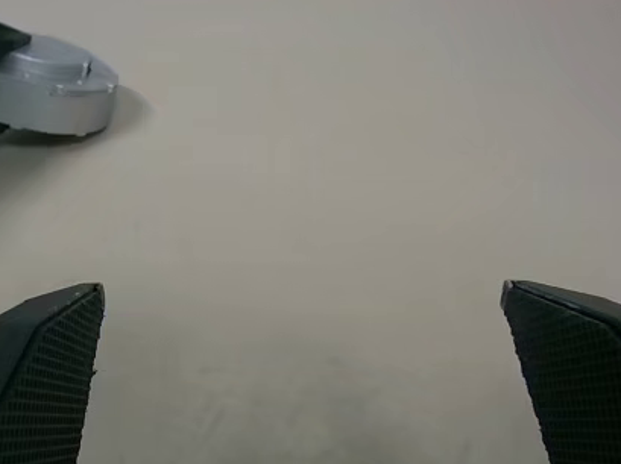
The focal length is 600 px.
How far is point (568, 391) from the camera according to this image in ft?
0.292

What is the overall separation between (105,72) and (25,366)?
26.8 cm

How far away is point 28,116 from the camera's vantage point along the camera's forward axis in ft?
0.891

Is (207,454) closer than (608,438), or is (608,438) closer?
(608,438)

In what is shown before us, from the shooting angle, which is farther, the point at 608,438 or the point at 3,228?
the point at 3,228

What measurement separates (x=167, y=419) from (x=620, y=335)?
5.13 inches

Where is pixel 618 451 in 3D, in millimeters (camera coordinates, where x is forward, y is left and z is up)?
(78, -37, -27)

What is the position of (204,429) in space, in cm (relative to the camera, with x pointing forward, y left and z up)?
(17.1, 3.1, -5.7)

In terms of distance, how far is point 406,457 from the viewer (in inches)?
6.47

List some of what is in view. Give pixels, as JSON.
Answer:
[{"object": "pale-grey round lid", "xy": [46, 81]}]

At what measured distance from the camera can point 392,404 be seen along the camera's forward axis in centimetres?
17.7

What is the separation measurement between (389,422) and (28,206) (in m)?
0.188

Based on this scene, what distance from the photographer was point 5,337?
71mm

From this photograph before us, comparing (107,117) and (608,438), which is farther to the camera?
(107,117)

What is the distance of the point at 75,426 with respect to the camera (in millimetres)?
85

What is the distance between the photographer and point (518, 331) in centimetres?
10.4

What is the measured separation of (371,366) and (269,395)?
0.032m

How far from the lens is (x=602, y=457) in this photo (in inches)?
3.20
